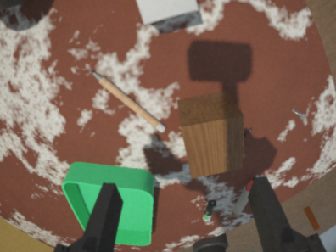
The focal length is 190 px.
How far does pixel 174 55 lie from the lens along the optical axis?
0.545 feet

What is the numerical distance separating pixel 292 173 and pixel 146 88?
0.28m

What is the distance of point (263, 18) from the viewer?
14.3cm

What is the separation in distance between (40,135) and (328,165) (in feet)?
1.59

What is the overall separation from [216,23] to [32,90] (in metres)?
0.21

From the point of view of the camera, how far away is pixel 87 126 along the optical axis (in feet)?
0.68

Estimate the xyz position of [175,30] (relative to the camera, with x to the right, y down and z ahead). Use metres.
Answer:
(0.006, -0.086, 0.153)

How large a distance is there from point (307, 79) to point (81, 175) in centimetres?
30.4

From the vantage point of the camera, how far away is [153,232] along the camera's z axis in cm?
35.3

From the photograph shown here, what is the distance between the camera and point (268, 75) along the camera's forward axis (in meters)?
0.17

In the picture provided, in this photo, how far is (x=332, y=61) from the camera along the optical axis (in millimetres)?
746

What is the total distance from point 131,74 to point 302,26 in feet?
0.61

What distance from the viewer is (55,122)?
203 mm

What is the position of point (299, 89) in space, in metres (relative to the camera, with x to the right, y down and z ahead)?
(0.157, -0.044, 0.182)

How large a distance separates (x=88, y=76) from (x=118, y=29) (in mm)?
56

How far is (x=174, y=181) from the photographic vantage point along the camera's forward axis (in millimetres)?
259

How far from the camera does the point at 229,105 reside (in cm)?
16.1

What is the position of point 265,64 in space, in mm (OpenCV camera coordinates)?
(99, -65, 168)
